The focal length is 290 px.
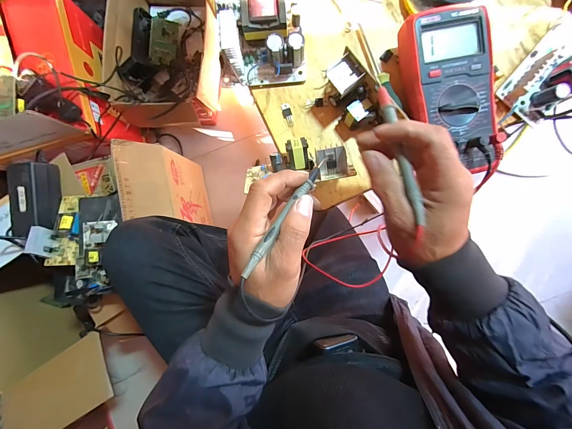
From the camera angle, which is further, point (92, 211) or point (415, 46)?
point (92, 211)

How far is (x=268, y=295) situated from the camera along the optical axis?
0.852 ft

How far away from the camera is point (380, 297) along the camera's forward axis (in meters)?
0.57

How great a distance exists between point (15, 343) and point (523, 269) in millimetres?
1427

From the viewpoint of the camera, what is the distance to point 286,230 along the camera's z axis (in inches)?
9.69

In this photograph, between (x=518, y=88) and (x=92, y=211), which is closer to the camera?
(x=518, y=88)

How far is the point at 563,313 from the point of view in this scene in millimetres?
883

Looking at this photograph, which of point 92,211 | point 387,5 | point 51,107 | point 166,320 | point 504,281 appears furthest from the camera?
point 51,107

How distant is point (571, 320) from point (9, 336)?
158.8 cm

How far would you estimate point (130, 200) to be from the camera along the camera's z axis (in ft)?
1.86

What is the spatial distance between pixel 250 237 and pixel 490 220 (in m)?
0.93

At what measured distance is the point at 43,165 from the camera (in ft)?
1.96

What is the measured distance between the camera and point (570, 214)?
2.825ft

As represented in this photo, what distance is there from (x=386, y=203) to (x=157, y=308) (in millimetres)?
391

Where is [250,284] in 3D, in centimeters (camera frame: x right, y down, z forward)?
(-3.1, 6.2, 25.5)

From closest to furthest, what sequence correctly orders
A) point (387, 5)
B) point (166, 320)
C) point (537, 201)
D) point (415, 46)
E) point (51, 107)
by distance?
point (415, 46) → point (387, 5) → point (166, 320) → point (51, 107) → point (537, 201)

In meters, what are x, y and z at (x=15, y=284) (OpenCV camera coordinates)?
(-0.738, 0.192, 0.792)

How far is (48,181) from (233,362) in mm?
595

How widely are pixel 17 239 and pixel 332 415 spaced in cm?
75.1

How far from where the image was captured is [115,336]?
69.6cm

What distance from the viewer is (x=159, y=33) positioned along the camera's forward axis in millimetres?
861

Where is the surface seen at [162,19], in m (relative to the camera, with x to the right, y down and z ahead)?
(-0.369, -0.583, 0.866)
